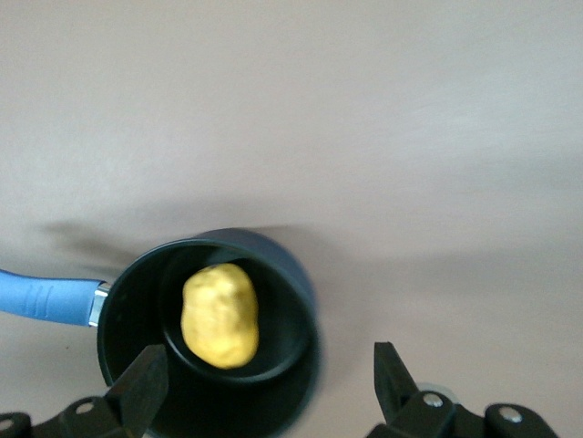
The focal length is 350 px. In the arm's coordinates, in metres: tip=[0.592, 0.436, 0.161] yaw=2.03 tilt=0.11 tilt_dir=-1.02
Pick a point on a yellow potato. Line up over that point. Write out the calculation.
Yellow potato: pixel (219, 328)
Going straight down, the gripper lands at: (296, 274)
Error right in the image ≈ -0.062 m
Error up in the image ≈ -0.041 m
Image right, in the arm's axes = (cos(yaw), sin(yaw)) = (cos(2.03), sin(2.03)) = (-0.443, 0.896)
Image up, in the arm's axes = (-sin(yaw), cos(yaw)) = (-0.896, -0.443)
Move = error right × image right + error up × image up = -0.062 × (-0.443, 0.896) + (-0.041) × (-0.896, -0.443) = (0.064, -0.037) m
Goal = tip + move = (0.592, 0.436) + (0.064, -0.037) = (0.656, 0.399) m
Distance to move = √(0.064² + (-0.037)²) = 0.074 m
Lined up before the move (within 0.02 m)? 0.074 ≥ 0.02, so no
